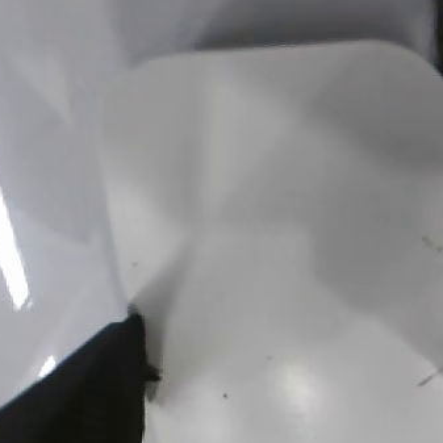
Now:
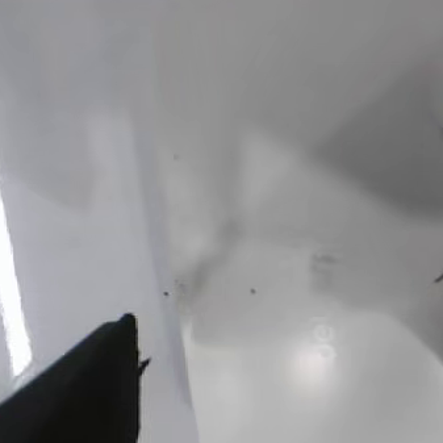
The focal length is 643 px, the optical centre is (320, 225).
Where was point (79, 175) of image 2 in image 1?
[36, 230]
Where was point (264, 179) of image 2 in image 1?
[233, 273]
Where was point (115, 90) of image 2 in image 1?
[64, 144]
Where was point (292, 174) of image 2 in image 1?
[263, 268]
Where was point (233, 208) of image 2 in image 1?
[201, 302]
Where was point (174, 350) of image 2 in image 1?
hidden
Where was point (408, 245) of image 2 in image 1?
[389, 337]
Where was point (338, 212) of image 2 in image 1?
[314, 306]
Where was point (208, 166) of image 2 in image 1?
[171, 260]
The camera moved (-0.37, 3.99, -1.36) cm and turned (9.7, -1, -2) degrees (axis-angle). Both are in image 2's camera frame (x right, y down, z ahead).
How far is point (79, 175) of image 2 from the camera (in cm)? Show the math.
Match in image 1: (36, 230)
Lens distortion: small
Corrected for the turn = (36, 230) rotated by (-9.7, 1, 2) degrees = (43, 330)
Disparity in y = 330 - 175 = 155 px
Pixels from centre = 330 - 225 = 105 px
Depth = (focal length × move down - pixels from centre × move ahead) / disparity = (643 × 3.99 - 105 × (-1.36)) / 155 = (2565.57 - (-142.8)) / 155 = 2708.37 / 155 = 17.5 cm
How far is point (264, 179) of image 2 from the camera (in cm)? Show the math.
Match in image 1: (233, 273)
Lens distortion: small
Corrected for the turn = (233, 273) rotated by (-9.7, 1, 2) degrees = (239, 382)
Disparity in y = 382 - 179 = 203 px
Pixels from centre = 382 - 225 = 157 px
Depth = (focal length × move down - pixels from centre × move ahead) / disparity = (643 × 3.99 - 157 × (-1.36)) / 203 = (2565.57 - (-213.52)) / 203 = 2779.09 / 203 = 13.7 cm
